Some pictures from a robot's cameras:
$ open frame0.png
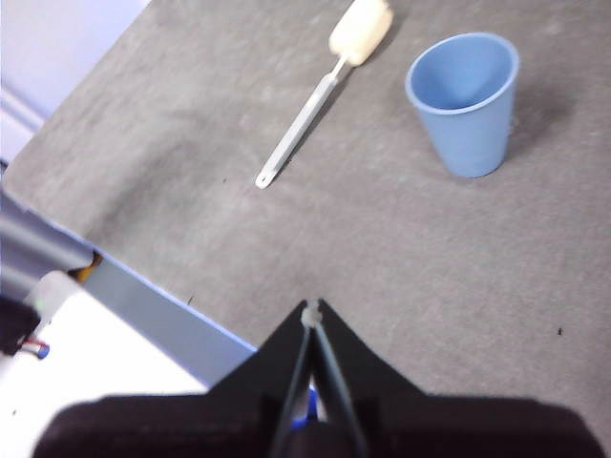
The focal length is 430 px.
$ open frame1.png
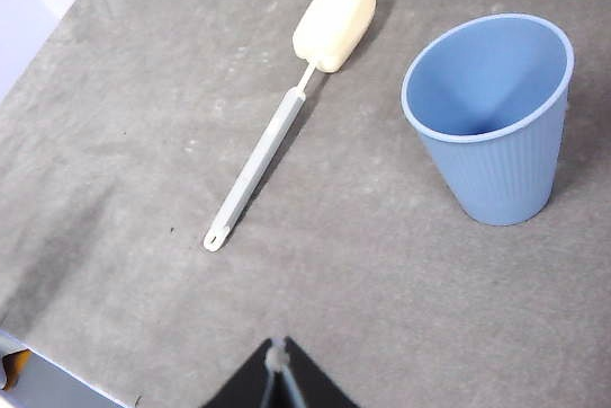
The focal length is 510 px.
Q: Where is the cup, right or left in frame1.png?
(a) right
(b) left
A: (a)
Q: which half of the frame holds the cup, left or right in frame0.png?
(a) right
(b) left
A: (a)
